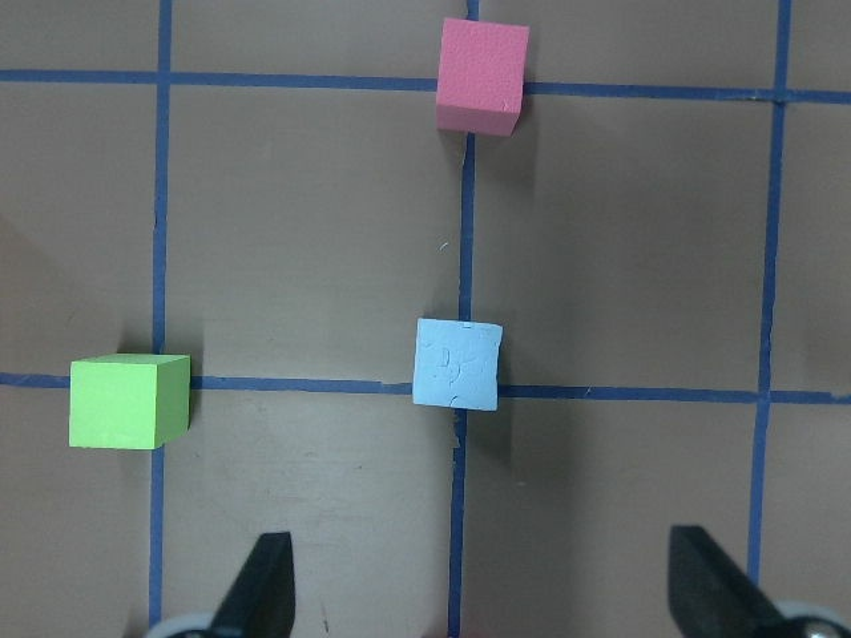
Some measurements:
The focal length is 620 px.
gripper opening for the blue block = 6 cm
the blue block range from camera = 43 cm
